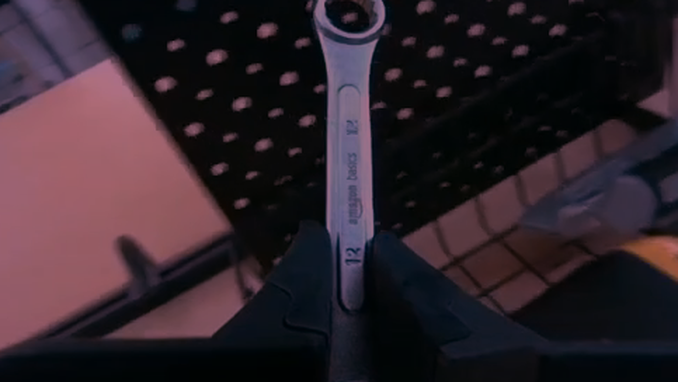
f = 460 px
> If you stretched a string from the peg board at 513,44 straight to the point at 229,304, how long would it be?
About 258 mm apart.
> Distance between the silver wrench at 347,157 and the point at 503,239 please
Estimated: 223 mm.
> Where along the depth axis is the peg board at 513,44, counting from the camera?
258 mm, roughly.
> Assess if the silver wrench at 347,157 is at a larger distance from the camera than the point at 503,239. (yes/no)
no
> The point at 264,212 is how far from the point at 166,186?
Looks like 275 mm.
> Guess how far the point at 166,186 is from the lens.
Roughly 482 mm from the viewpoint.
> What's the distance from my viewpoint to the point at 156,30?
Maybe 180 mm.
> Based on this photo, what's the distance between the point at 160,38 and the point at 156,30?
Best guess: 4 mm.
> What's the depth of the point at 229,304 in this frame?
Around 339 mm.
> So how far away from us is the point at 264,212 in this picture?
Depth: 250 mm.
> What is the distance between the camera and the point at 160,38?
About 182 mm from the camera.
